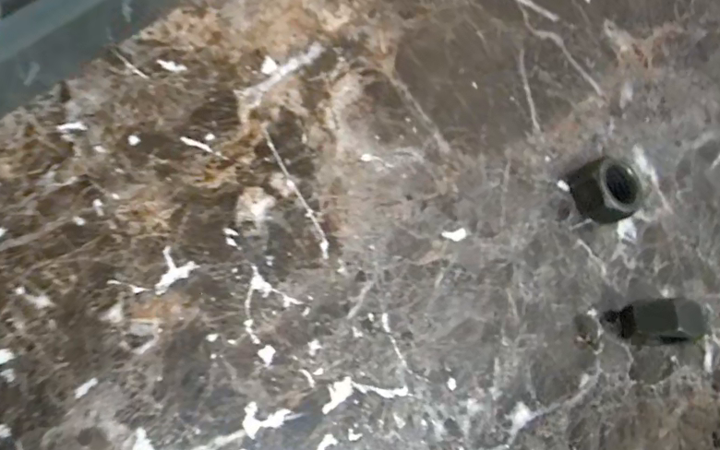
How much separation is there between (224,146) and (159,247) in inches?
1.61

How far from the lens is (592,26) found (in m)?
0.32

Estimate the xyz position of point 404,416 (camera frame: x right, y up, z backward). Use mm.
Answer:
(12, -56, -209)

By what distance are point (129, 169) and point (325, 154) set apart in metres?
0.07

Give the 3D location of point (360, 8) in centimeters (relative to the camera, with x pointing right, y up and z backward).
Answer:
(-0.2, 7.7, -25.1)

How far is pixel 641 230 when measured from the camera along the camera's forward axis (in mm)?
292

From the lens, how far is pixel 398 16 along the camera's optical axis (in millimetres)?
260

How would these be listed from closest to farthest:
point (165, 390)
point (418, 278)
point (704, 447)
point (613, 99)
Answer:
point (165, 390) → point (418, 278) → point (704, 447) → point (613, 99)

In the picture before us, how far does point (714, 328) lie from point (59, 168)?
257 mm

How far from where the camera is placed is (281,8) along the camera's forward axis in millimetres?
231

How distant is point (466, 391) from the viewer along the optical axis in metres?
0.23

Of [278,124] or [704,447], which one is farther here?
[704,447]

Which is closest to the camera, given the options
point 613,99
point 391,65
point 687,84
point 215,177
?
point 215,177

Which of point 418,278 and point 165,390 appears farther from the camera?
point 418,278

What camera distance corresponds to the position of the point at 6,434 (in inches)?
5.60

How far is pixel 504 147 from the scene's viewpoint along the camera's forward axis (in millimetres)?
268

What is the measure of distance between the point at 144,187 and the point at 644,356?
194mm

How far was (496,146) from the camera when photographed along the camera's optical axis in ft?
0.87

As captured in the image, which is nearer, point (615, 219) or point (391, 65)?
point (391, 65)

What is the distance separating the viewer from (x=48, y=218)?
163mm

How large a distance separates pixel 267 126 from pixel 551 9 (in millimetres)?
153

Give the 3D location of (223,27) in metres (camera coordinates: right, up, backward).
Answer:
(-0.048, 0.065, -0.215)

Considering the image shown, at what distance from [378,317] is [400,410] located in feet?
0.09
